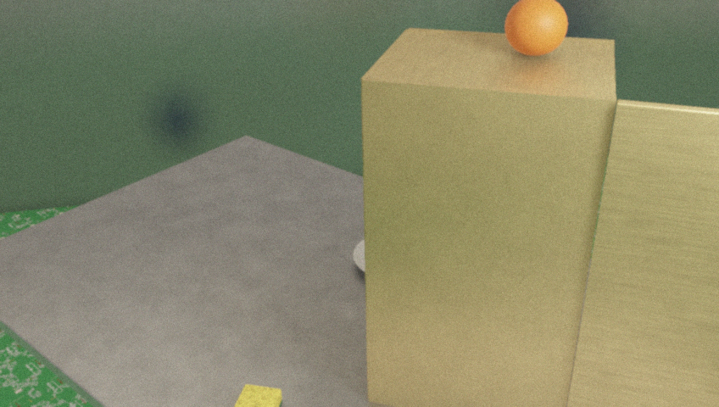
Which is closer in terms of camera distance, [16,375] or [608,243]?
[608,243]

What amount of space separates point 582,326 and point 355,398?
1.292 feet

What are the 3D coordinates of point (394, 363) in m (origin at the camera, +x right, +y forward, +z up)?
(0.054, 1.070, -0.244)

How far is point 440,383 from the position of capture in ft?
3.485

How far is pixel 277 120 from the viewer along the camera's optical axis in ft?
11.669

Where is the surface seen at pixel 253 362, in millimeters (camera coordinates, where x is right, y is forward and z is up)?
(-183, 1211, -275)

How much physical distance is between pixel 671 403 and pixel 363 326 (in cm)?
54.3

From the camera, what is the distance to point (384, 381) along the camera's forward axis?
3.590ft

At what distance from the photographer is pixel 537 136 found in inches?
32.81

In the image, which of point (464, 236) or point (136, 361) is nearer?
point (464, 236)

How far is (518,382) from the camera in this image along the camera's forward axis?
1017 millimetres

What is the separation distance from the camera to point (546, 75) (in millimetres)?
866

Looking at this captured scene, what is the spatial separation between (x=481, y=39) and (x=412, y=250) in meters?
0.323

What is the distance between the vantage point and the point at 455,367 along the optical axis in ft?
3.407

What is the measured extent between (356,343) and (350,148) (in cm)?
251.3

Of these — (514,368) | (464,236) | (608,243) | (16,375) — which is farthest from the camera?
(16,375)

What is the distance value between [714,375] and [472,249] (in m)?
0.344

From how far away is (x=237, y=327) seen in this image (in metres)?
1.295

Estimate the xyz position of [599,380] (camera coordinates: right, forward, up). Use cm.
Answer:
(32.9, 96.1, -24.3)

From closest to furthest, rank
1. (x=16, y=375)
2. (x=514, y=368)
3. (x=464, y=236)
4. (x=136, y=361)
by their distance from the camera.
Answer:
(x=464, y=236), (x=514, y=368), (x=136, y=361), (x=16, y=375)

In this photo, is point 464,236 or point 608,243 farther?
point 464,236

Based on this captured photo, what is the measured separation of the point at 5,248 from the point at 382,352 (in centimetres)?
96.6

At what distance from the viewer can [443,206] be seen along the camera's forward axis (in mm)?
916
